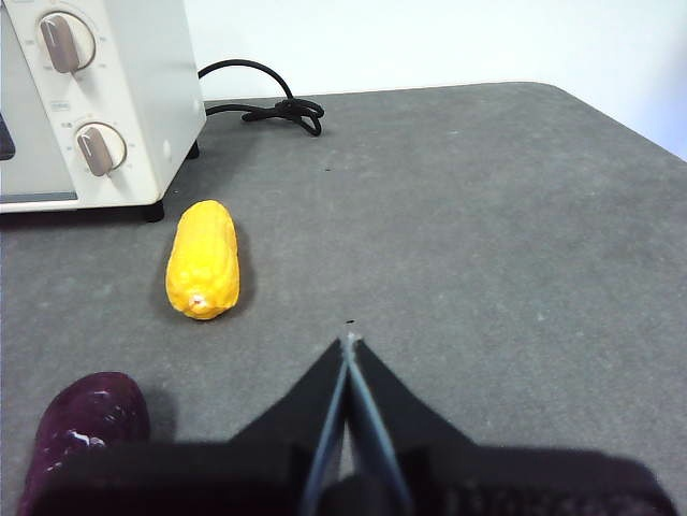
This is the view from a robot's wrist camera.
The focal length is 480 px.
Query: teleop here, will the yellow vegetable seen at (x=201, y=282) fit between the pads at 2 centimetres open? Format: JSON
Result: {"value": false}
